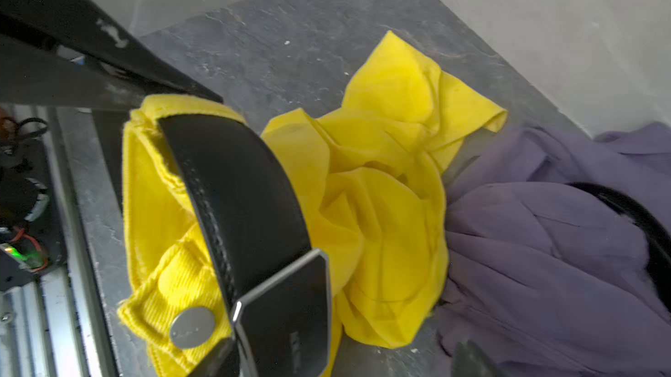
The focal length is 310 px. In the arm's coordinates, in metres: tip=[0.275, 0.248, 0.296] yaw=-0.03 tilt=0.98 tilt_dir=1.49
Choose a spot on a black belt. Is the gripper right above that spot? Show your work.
Black belt: pixel (240, 198)
Going straight down, the gripper lands at: (333, 360)
Error right in the picture: about -0.040 m
Error up in the picture: about 0.046 m
Picture right, in the arm's axes = (cos(yaw), sin(yaw)) = (cos(-0.03), sin(-0.03)) = (1.000, -0.030)
Picture up, in the arm's axes = (-sin(yaw), cos(yaw)) = (0.030, 1.000)
Move = error right * picture right + error up * picture up = -0.040 * (1.000, -0.030) + 0.046 * (0.030, 1.000) = (-0.039, 0.047) m
Target = tip + move = (0.275, 0.248) + (-0.039, 0.047) = (0.236, 0.295) m
Length of the move = sqrt((-0.039)^2 + 0.047^2) = 0.061 m
Lined up (within 0.02 m)? 0.061 >= 0.02, so no
